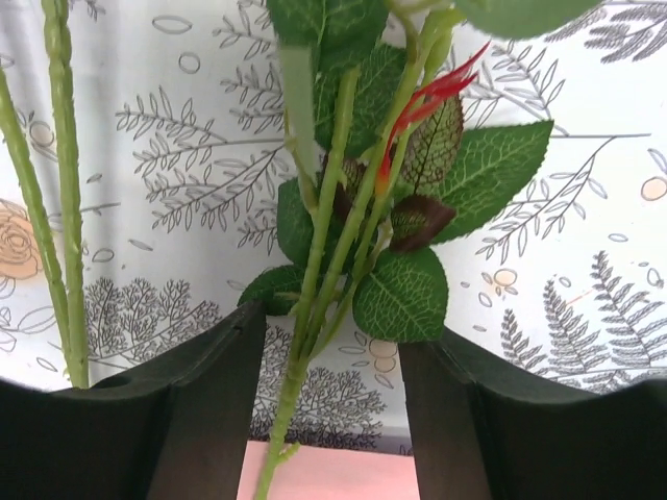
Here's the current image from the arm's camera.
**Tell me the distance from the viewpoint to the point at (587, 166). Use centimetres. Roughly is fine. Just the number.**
13

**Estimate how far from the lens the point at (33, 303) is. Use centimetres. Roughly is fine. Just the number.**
15

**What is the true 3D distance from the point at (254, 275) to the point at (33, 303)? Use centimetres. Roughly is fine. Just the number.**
9

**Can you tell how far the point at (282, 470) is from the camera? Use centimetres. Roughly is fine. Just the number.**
17

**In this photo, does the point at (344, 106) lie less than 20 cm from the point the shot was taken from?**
yep

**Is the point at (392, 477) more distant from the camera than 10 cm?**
yep

